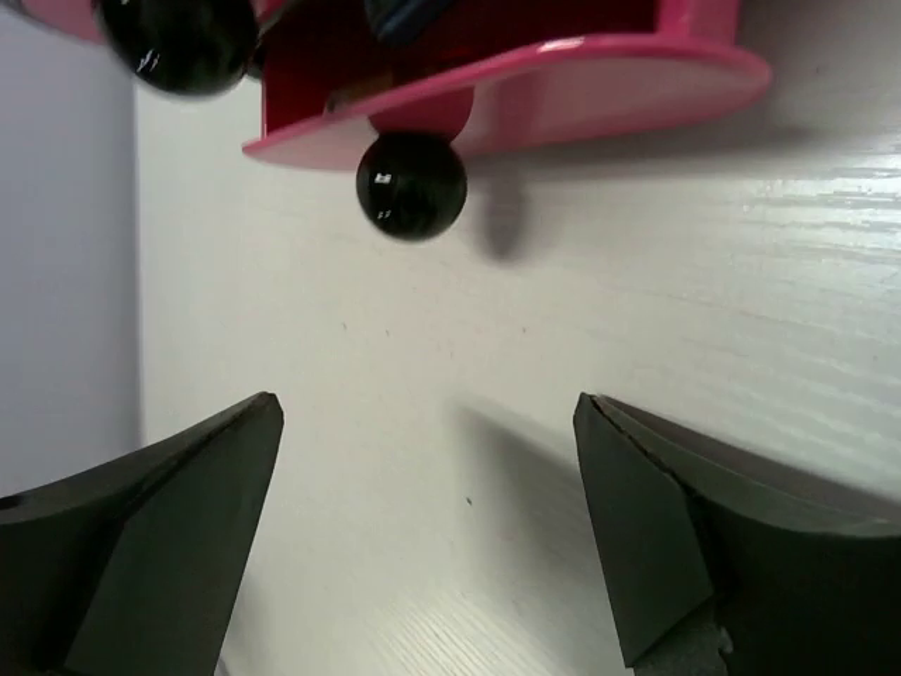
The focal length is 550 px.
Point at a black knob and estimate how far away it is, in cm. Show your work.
Location: (411, 176)
Opposite edges: (356, 186), (466, 186)
Apparent span = 466 - 356 = 110 px
True span: about 2.9 cm
Distance from the camera = focal length * true span / apparent span = 550 * 2.9 / 110 = 14.5 cm
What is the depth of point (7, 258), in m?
0.665
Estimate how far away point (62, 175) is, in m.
0.675
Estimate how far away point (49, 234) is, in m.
0.683
